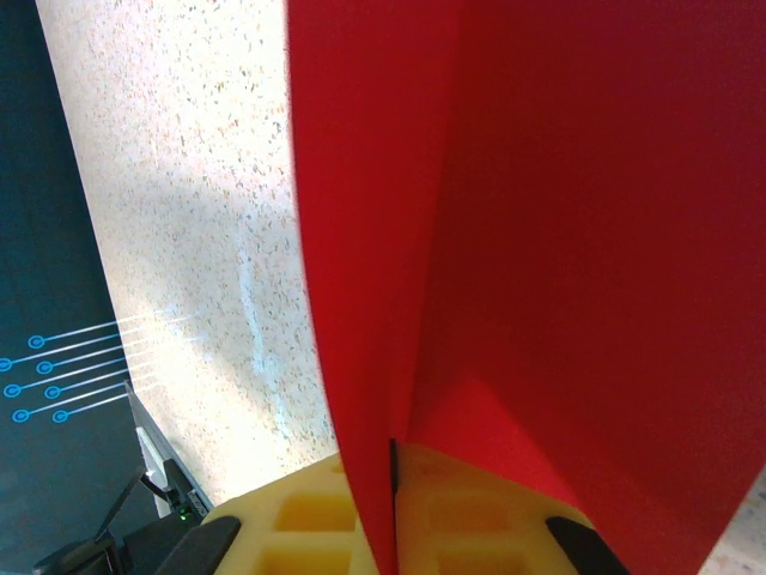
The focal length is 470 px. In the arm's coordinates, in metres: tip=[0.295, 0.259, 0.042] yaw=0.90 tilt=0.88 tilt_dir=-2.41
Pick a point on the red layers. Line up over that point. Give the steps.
Red layers: at (539, 240)
Spot straight below the gripper: (490, 409)
Offset right in the picture ≈ 0.008 m
Offset up in the picture ≈ 0.042 m
Picture right, in the arm's axes = (cos(yaw), sin(yaw)) = (cos(0.90), sin(0.90)) = (0.622, 0.783)
Picture up, in the arm's axes = (-sin(yaw), cos(yaw)) = (-0.783, 0.622)
Move = offset right · picture right + offset up · picture up = 0.008 · (0.622, 0.783) + 0.042 · (-0.783, 0.622) = (-0.028, 0.032) m
Target = tip + move = (0.295, 0.259) + (-0.028, 0.032) = (0.267, 0.291) m
Distance to move = √((-0.028)² + 0.032²) = 0.043 m
Lined up to begin with (within 0.02 m)? 0.043 ≥ 0.02, so no
